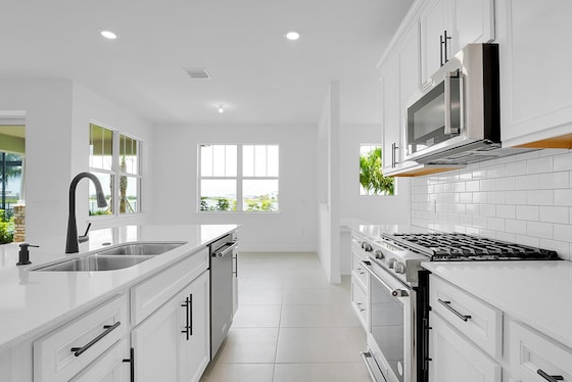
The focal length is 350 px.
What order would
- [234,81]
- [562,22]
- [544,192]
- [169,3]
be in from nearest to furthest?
1. [562,22]
2. [544,192]
3. [169,3]
4. [234,81]

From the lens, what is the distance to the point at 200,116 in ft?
22.6

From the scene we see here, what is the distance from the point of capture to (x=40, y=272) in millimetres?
1364

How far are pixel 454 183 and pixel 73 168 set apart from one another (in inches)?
190

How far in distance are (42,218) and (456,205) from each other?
5241 millimetres

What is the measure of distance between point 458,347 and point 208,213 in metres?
6.77

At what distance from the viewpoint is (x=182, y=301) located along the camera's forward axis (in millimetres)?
1785

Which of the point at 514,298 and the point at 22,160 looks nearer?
the point at 514,298

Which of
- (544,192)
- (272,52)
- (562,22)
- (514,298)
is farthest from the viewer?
(272,52)

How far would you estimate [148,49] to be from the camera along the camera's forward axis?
3793 millimetres

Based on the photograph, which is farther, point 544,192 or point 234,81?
point 234,81

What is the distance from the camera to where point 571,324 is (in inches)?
28.9

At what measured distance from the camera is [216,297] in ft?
7.80

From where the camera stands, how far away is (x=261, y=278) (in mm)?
4949

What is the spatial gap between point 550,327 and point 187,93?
5376 millimetres

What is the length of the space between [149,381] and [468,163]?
7.05 ft

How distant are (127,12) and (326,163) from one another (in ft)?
13.6

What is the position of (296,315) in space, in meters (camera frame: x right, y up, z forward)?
(0.11, -1.23, 3.42)

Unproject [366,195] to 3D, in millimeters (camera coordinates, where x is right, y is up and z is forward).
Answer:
(1780, -102, 7610)

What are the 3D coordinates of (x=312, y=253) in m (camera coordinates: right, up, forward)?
(0.54, -1.28, 7.07)

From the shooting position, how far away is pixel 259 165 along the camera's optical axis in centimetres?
757

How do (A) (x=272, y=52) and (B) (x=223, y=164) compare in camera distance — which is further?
(B) (x=223, y=164)

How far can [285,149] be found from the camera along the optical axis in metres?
7.43
